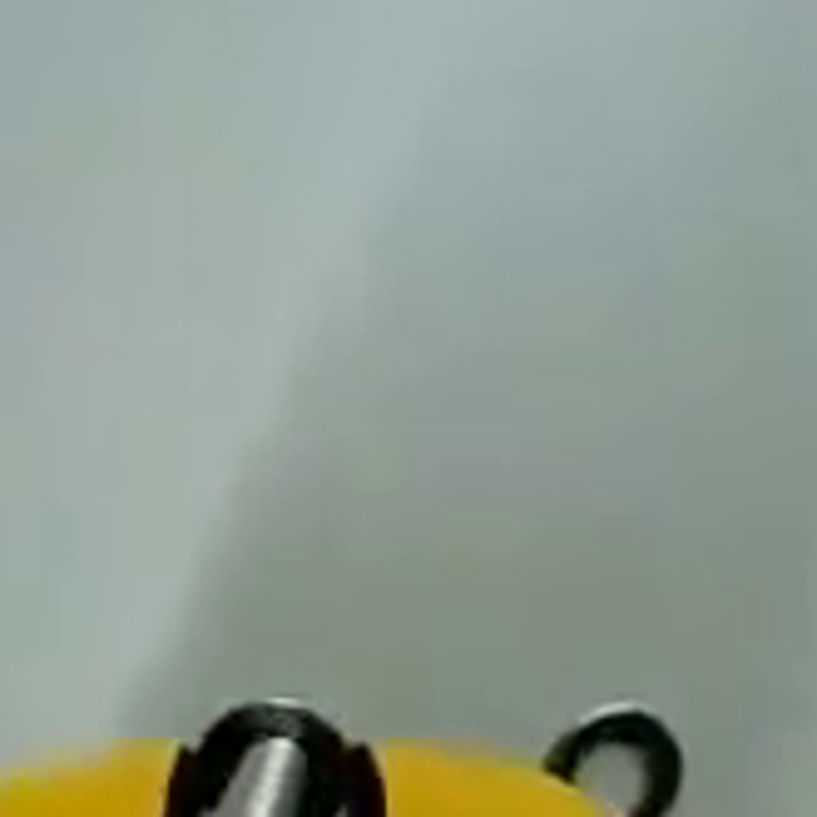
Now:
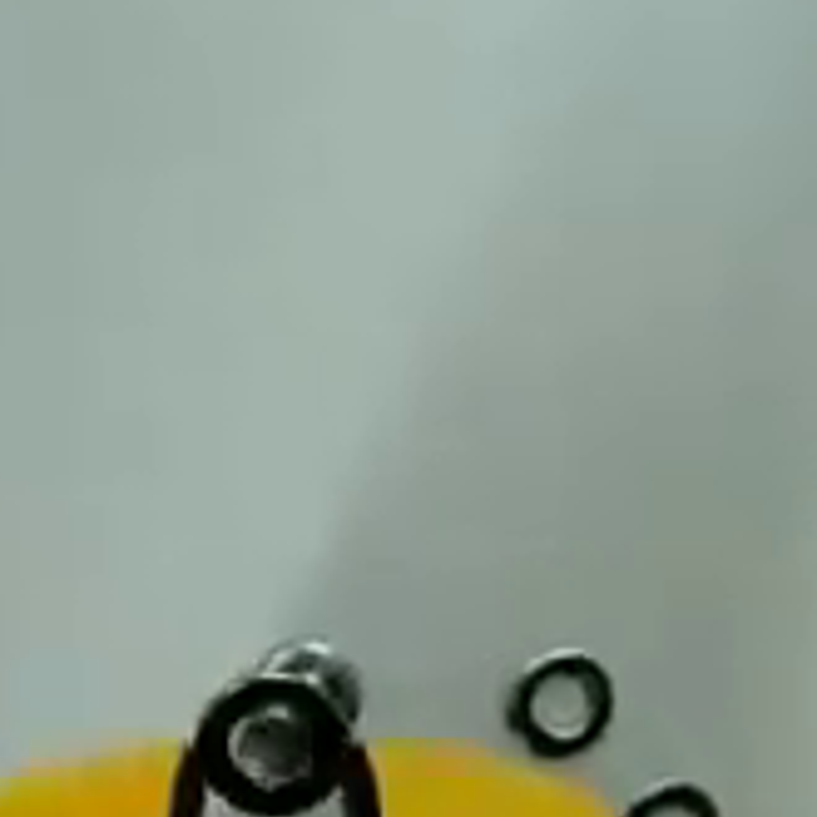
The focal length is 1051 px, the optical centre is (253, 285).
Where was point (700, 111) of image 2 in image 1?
[781, 20]
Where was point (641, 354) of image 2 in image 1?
[719, 316]
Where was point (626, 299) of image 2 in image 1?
[699, 246]
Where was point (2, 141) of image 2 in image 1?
out of view
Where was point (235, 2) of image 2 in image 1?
out of view
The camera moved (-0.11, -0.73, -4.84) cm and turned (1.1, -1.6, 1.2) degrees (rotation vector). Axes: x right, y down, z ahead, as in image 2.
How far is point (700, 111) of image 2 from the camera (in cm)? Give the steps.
Match in image 1: (781, 20)
Lens distortion: too large to triangulate
Depth by eye ≈ 20.6 cm
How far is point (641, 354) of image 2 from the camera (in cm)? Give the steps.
Match in image 1: (719, 316)
Lens distortion: too large to triangulate
Depth by eye ≈ 19.2 cm
